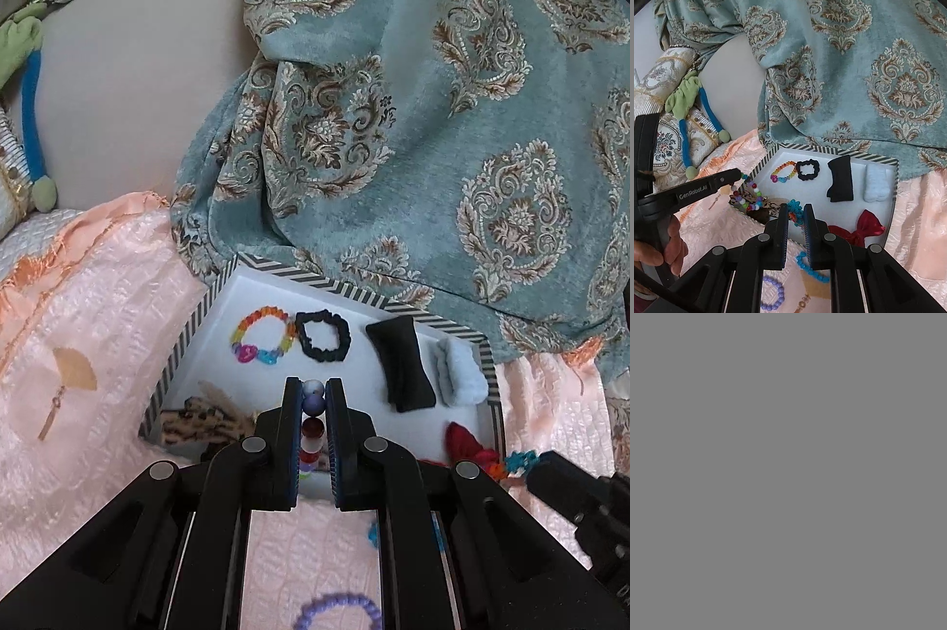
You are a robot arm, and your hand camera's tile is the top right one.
Let me know the depth of the white tray @ (x=883, y=218). (in centimeters) Answer in a sentence. The white tray @ (x=883, y=218) appears at a camera distance of 20.9 cm.
Let me know the depth of the spot at (x=704, y=137). (in centimeters) Answer in a sentence. The spot at (x=704, y=137) appears at a camera distance of 71.1 cm.
Let me know the depth of the spot at (x=776, y=61). (in centimeters) Answer in a sentence. The spot at (x=776, y=61) appears at a camera distance of 35.8 cm.
